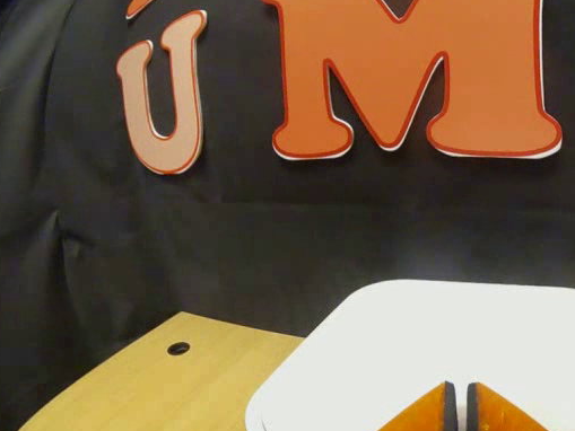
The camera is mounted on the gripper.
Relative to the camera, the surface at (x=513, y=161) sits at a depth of 30.9 cm.
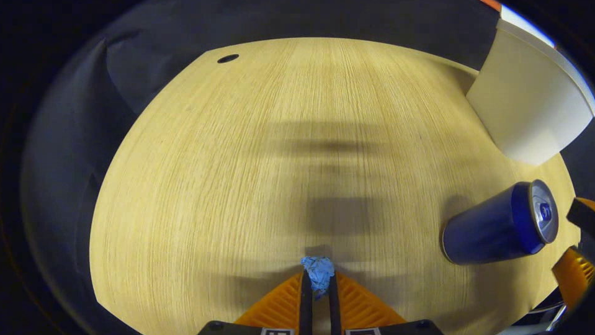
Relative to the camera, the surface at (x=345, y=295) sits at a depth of 7.8 cm.
